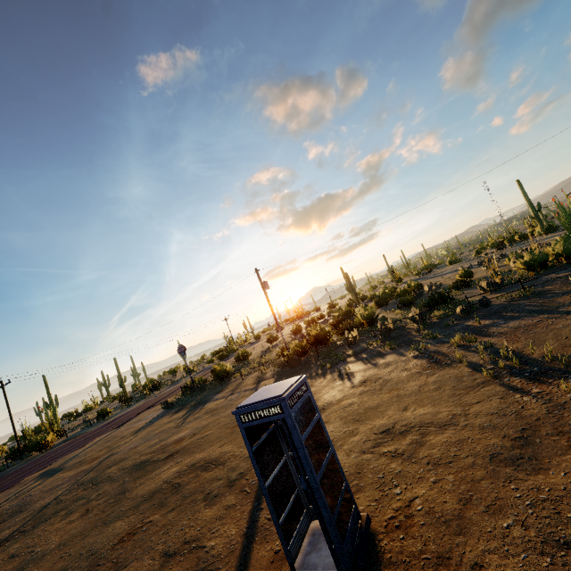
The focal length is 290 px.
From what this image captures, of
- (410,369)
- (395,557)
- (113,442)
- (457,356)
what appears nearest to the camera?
(395,557)

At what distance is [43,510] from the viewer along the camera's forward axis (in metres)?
11.9

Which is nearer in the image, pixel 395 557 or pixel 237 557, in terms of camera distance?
pixel 395 557

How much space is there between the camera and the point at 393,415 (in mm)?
8344

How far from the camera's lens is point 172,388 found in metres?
39.6

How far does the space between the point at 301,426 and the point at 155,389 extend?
164 feet

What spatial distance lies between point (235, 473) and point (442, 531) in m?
6.07

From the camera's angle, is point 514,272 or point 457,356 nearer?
point 457,356

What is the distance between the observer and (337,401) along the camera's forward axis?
11.2 m

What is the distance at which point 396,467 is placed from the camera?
19.9 ft

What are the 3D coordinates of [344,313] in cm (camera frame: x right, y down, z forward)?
(782, 370, 3762)

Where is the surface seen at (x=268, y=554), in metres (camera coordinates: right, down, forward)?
(-0.31, 4.82, 5.11)

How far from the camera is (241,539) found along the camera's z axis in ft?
19.0

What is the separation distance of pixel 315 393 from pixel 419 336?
273 inches

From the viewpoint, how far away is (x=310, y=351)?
23.9 metres

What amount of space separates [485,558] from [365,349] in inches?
579

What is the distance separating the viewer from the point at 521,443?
5.32 metres

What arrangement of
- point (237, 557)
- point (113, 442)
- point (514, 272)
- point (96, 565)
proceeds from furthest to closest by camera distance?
point (514, 272) > point (113, 442) > point (96, 565) > point (237, 557)

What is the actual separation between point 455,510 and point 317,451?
2341mm

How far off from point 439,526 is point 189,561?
16.0ft

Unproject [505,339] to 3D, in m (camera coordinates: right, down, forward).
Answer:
(8.18, 2.01, 10.62)

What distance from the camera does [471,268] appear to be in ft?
135

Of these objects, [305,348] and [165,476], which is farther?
[305,348]
